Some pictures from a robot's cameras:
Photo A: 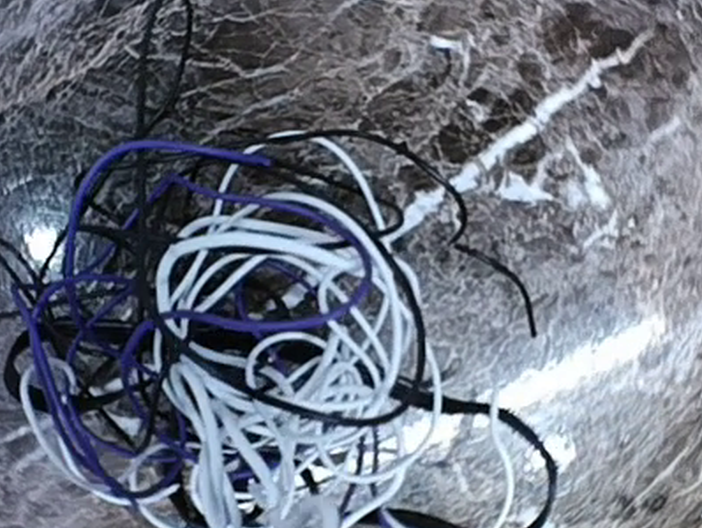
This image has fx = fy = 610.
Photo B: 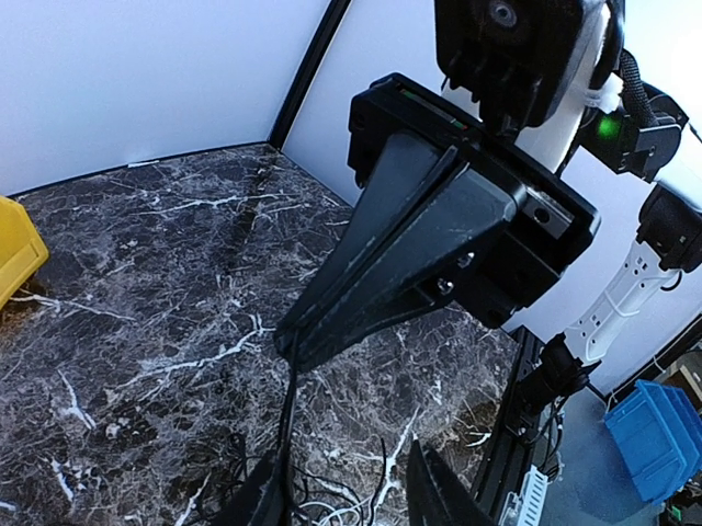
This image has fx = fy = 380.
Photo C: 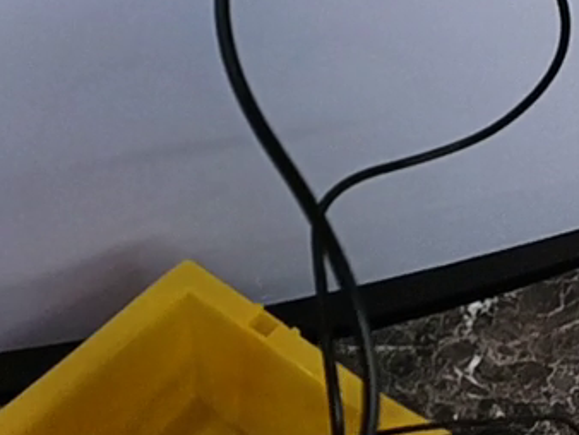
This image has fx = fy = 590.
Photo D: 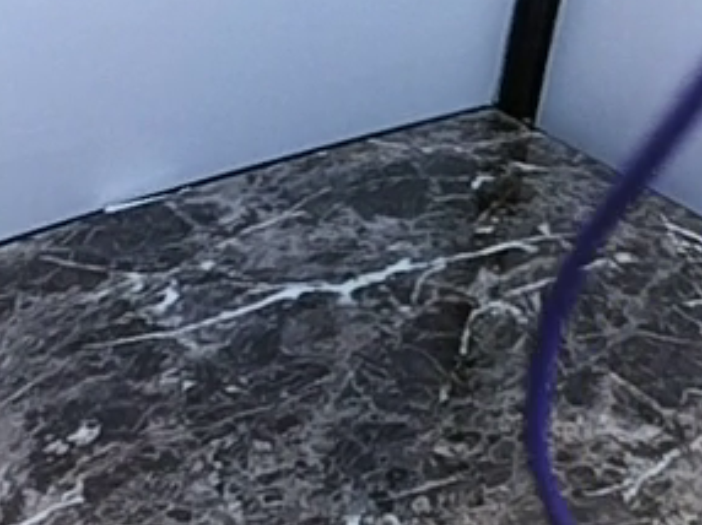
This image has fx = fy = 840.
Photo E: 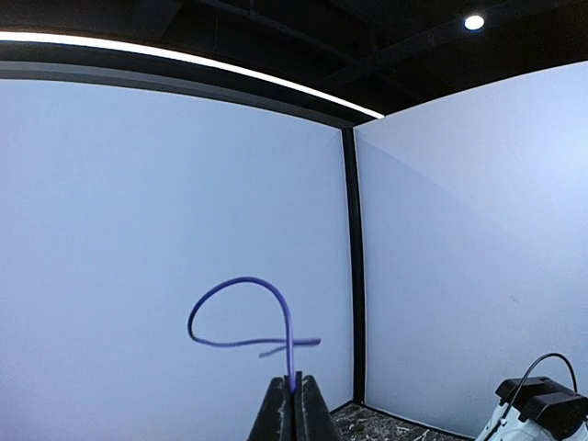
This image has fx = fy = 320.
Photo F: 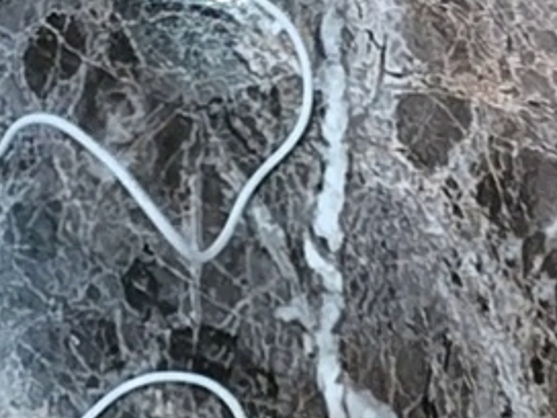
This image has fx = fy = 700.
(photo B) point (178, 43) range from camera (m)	0.499
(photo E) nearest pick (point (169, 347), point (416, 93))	point (169, 347)
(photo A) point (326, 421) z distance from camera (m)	0.178
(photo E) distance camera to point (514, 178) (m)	0.614
